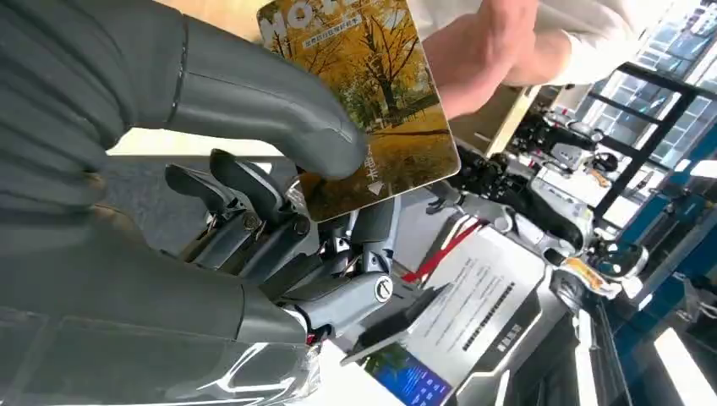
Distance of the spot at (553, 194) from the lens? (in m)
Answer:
1.889 m
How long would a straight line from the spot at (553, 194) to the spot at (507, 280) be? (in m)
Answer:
5.417 m
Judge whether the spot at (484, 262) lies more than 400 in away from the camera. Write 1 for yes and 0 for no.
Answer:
0
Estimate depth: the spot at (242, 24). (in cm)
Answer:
42.1 cm
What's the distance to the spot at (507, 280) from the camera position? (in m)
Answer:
6.802 m
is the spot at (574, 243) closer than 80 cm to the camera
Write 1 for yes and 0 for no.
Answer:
0
